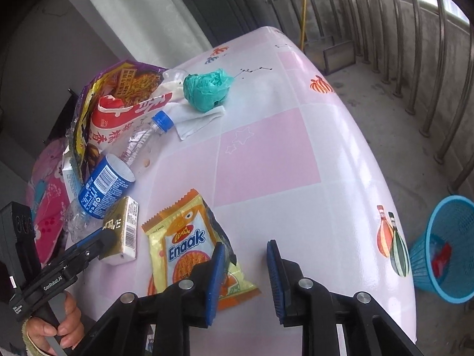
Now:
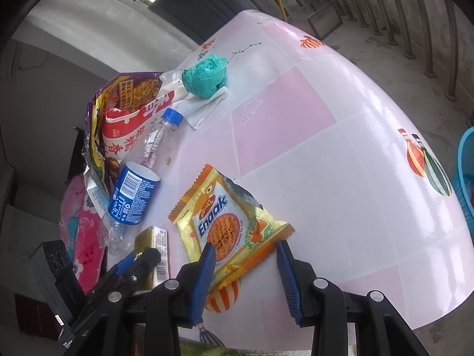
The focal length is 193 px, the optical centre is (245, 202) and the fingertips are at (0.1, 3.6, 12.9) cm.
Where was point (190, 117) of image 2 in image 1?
[180, 125]
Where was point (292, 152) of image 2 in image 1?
[270, 199]
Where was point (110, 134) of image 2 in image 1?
[98, 123]
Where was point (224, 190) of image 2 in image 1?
[203, 225]
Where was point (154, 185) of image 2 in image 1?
[128, 185]
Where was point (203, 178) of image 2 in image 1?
[185, 201]
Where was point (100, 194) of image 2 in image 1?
[74, 179]
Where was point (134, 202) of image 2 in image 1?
[105, 197]
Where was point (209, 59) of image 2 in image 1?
[216, 73]
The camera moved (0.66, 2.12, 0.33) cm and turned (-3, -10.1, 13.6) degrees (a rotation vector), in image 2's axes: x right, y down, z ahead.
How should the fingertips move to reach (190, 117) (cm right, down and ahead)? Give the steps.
Same point in image 1: (180, 125)
Lens distortion: too large to triangulate
Depth ≈ 25.6 cm
Right of the camera ≈ -8.0 cm
Down from the camera ≈ -12.5 cm
Offset = (right, down, depth) - fingertips = (-8.0, -12.5, 25.6) - (0.1, 3.6, 12.9) = (-8.1, -16.1, 12.7) cm
Between the fingers? no
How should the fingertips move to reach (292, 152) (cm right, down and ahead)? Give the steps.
Same point in image 1: (270, 199)
Lens distortion: too large to triangulate
Depth ≈ 13.6 cm
Right of the camera ≈ 3.5 cm
Down from the camera ≈ -3.7 cm
Offset = (right, down, depth) - fingertips = (3.5, -3.7, 13.6) - (0.1, 3.6, 12.9) = (3.4, -7.3, 0.7) cm
Between the fingers? no
